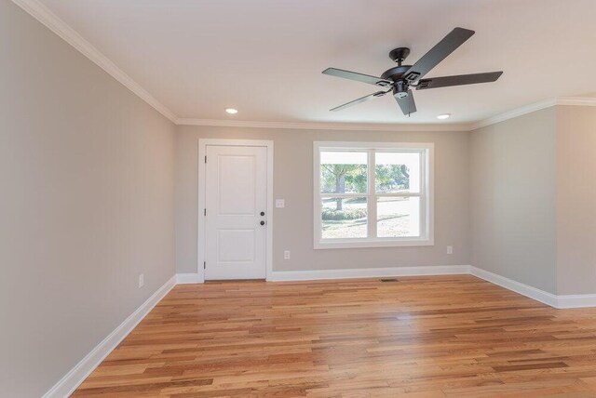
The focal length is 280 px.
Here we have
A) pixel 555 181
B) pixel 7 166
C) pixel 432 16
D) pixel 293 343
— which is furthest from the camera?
pixel 555 181

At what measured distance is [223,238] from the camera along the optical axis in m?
4.03

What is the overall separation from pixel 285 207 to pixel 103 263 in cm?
237

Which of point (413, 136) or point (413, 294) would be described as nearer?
point (413, 294)

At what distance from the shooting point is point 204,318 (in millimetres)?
2850

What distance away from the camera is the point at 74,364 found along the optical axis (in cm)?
183

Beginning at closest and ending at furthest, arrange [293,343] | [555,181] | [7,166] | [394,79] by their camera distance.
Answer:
[7,166] < [394,79] < [293,343] < [555,181]

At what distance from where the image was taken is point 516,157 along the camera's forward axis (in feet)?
11.6

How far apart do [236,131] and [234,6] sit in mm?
2525

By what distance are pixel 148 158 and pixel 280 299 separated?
220 centimetres

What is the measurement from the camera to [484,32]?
179 cm

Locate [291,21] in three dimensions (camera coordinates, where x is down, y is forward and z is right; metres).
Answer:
(-1.07, 1.68, -0.04)

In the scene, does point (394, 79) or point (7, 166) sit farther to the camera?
point (394, 79)

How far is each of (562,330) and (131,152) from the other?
436 cm

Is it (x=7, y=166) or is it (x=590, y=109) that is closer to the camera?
(x=7, y=166)

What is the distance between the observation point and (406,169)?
4.45 m

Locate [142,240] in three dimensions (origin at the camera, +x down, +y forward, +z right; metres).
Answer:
(0.43, 2.86, -1.60)

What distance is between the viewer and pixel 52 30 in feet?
5.45

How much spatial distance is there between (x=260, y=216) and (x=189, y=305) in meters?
1.48

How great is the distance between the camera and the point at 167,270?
11.8 ft

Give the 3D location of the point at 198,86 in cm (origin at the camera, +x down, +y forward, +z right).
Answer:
(-110, 269, -96)

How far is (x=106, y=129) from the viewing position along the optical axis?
2227 mm

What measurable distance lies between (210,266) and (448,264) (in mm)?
3634
